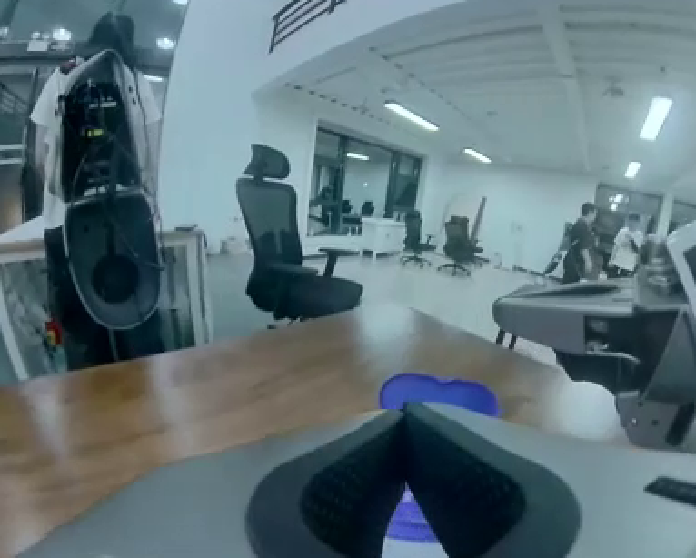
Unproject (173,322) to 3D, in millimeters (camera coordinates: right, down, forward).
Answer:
(-1255, 310, 1847)

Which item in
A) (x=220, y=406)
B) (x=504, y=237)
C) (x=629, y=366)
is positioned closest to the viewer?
(x=629, y=366)

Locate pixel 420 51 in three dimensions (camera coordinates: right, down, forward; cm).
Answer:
(63.2, -226.4, 215.9)

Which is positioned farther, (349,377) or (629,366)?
(349,377)

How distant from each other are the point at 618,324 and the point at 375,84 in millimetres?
4045

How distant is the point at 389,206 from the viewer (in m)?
5.312

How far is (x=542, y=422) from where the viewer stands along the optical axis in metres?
0.269

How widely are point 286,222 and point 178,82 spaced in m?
2.977

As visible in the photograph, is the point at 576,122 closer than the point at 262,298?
No

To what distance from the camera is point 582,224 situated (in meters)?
2.607

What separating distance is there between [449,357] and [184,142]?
3.954 meters

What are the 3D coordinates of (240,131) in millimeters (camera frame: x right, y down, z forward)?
(-1532, -2002, 3475)

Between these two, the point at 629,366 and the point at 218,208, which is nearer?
the point at 629,366

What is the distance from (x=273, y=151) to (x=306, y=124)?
10.307 feet

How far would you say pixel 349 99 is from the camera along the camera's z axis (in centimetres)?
388.3

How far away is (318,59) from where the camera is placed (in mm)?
2260

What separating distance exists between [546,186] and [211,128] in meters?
6.067

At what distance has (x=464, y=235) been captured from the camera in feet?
16.849

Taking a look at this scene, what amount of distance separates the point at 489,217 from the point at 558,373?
19.399 feet

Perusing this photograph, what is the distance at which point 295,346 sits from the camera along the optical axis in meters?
0.426

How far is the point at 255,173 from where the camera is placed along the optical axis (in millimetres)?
1381

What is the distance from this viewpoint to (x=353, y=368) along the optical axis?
15.08 inches

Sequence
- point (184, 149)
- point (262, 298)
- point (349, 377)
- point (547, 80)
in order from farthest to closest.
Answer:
point (184, 149)
point (547, 80)
point (262, 298)
point (349, 377)
